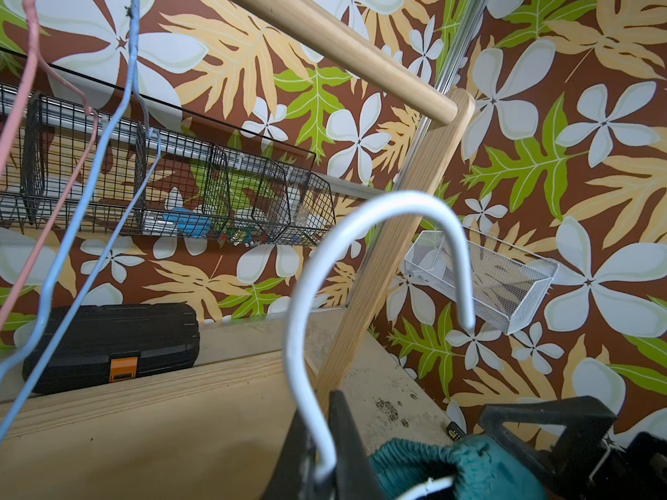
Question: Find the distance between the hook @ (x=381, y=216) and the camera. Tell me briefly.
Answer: The hook @ (x=381, y=216) appears at a camera distance of 5.6cm.

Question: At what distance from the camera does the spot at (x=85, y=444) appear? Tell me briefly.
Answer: The spot at (x=85, y=444) lies at roughly 38.4cm from the camera.

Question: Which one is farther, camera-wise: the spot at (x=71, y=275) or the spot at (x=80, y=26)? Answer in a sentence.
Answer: Of the spot at (x=71, y=275) and the spot at (x=80, y=26), the more distant from the viewpoint is the spot at (x=71, y=275).

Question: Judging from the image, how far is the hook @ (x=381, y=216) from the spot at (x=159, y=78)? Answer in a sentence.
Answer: The segment joining the hook @ (x=381, y=216) and the spot at (x=159, y=78) has a length of 52.8cm.

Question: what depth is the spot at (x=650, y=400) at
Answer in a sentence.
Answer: The spot at (x=650, y=400) has a depth from the camera of 50.9cm.

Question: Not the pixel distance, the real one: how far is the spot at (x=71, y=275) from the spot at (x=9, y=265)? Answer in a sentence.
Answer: Measured in 3D, the distance from the spot at (x=71, y=275) to the spot at (x=9, y=265) is 7.6cm.

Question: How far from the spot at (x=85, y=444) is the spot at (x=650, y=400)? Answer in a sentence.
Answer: A string stretched from the spot at (x=650, y=400) to the spot at (x=85, y=444) would measure 90.8cm.

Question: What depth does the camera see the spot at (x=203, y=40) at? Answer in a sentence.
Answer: Looking through the camera, the spot at (x=203, y=40) is about 43.8cm away.

